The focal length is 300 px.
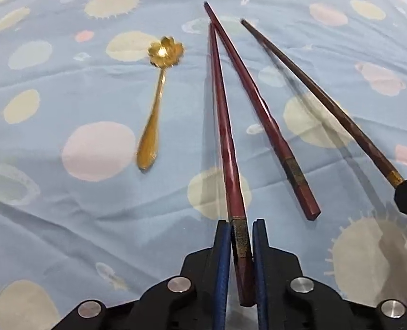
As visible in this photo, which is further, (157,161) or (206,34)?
(206,34)

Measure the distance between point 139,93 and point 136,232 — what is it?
0.103 m

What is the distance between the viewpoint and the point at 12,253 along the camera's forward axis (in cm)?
14.0

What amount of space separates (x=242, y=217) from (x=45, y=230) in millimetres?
111

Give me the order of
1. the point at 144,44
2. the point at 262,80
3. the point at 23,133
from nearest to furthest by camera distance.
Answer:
the point at 23,133 < the point at 262,80 < the point at 144,44

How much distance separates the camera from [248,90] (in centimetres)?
20.5

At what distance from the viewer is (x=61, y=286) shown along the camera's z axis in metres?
0.133

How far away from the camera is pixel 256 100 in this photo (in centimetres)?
19.8

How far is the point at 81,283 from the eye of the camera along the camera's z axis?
0.135 m

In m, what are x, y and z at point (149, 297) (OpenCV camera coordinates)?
(-0.015, 0.033, 0.069)

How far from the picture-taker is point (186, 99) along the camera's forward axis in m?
0.202

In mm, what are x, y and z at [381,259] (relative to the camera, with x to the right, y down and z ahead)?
(101, 57, 142)

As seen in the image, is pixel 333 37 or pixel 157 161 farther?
pixel 333 37

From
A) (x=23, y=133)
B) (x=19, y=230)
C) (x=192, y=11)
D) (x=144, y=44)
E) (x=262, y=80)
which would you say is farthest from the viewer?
(x=192, y=11)

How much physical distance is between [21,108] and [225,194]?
6.66 inches

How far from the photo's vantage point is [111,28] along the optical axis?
0.250 m

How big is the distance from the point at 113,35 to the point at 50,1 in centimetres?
14.7

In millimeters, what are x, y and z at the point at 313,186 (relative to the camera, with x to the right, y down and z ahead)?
(65, 13, 168)

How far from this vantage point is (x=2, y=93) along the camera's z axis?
204mm

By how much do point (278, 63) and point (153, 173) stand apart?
0.450ft

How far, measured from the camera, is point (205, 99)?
203 mm

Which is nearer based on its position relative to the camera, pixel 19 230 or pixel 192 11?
pixel 19 230

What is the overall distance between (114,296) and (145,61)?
17.4 cm
